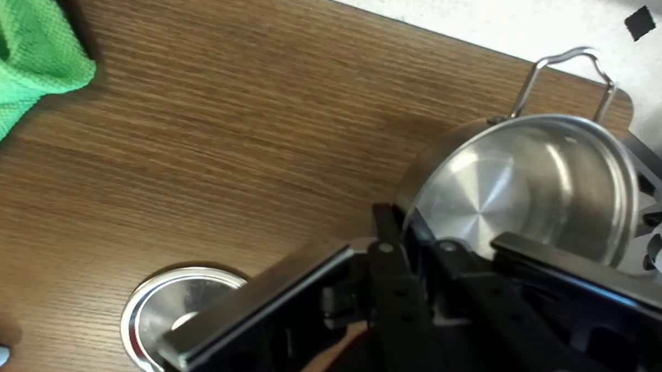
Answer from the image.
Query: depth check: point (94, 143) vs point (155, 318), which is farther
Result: point (155, 318)
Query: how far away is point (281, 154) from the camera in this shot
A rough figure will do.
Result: 22 cm
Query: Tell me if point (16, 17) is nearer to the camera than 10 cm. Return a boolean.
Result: false
